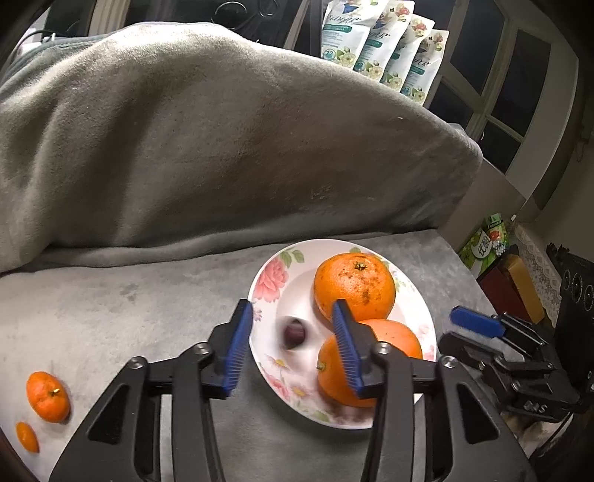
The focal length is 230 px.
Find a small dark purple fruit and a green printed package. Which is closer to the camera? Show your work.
Small dark purple fruit: pixel (294, 333), depth ≈ 17.1 cm
Green printed package: pixel (486, 241), depth ≈ 53.7 cm
Compare the depths: 17.1 < 53.7
Closer to the camera: small dark purple fruit
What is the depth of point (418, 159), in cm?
24.6
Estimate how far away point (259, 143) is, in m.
0.16
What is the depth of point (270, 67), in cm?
12.3
